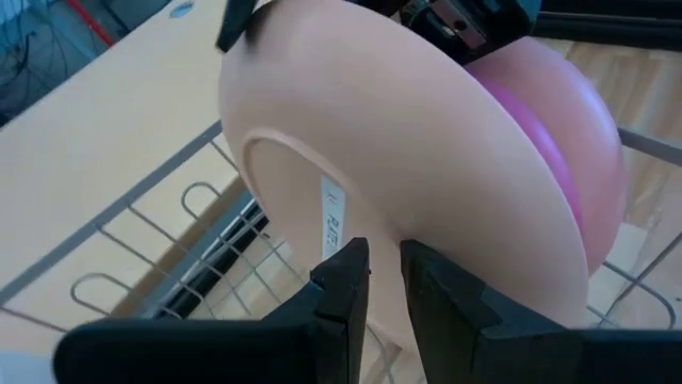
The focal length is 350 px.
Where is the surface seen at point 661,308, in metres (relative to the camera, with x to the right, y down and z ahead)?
(0.225, 0.080, 0.242)

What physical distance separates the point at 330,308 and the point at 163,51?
0.846 meters

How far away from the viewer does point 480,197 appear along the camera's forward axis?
0.094 metres

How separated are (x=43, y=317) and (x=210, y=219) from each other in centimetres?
22.1

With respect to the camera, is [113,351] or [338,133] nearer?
[113,351]

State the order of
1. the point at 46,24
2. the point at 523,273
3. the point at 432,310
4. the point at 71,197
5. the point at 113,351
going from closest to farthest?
the point at 113,351, the point at 432,310, the point at 523,273, the point at 71,197, the point at 46,24

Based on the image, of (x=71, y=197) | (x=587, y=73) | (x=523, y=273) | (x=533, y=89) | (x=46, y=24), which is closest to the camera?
(x=523, y=273)

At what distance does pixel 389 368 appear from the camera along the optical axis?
0.264 meters

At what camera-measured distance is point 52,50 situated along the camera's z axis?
2391mm

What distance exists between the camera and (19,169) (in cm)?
62.3

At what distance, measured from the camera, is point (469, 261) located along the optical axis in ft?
0.342

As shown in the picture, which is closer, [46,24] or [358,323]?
[358,323]

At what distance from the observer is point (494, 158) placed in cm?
9.1

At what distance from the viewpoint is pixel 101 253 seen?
43.2 cm

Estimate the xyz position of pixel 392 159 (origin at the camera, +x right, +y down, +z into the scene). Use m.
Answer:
(0.014, -0.010, 0.098)

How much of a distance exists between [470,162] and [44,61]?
326.0 cm

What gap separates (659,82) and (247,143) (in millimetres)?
420

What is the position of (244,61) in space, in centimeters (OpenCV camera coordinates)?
(-3.5, -4.7, 12.2)

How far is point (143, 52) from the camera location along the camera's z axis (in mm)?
770

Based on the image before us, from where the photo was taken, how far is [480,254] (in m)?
0.102

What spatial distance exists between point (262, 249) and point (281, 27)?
28.6cm

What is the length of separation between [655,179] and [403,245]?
1.038ft

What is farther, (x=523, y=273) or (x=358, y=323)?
(x=523, y=273)
